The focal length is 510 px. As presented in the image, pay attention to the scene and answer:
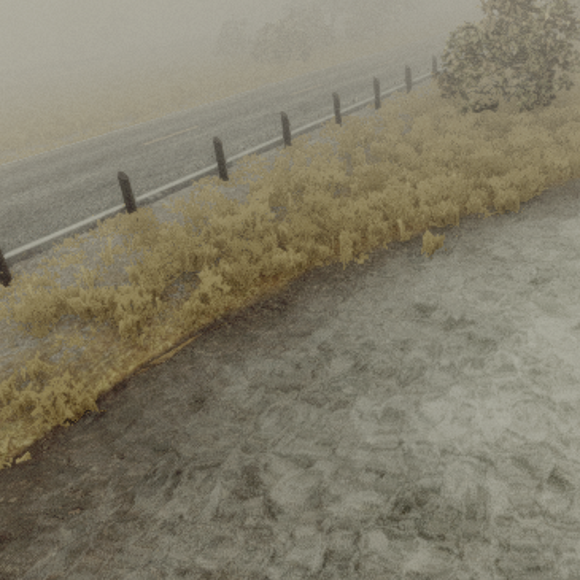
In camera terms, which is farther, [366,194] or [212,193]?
[212,193]

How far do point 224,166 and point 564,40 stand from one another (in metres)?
9.81

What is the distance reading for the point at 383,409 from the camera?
216 inches

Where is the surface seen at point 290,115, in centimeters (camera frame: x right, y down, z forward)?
(2, -594, 1645)

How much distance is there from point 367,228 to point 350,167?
3583 mm

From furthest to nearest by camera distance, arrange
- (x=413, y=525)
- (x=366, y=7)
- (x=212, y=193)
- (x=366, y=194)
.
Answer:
(x=366, y=7) > (x=212, y=193) > (x=366, y=194) > (x=413, y=525)

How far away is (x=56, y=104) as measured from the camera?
86.2ft

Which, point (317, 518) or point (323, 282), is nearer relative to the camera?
point (317, 518)

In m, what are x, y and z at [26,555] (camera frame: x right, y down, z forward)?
(-2.16, 2.13, 4.63)

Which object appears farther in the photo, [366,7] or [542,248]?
[366,7]

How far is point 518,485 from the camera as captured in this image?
459cm

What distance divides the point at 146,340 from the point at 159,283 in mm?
937

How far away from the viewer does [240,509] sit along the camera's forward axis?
474cm

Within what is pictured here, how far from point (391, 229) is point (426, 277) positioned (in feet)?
5.45

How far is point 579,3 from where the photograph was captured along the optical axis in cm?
2388

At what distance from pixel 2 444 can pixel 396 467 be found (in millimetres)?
4014

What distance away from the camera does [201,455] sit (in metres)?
5.28

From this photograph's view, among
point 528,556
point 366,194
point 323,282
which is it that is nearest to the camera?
point 528,556

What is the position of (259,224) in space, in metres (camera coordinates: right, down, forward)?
(-0.49, -1.13, 8.42)

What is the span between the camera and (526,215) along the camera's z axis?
8.78m

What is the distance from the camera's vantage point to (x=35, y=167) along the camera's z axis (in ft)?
46.3

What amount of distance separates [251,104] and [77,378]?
49.3 feet
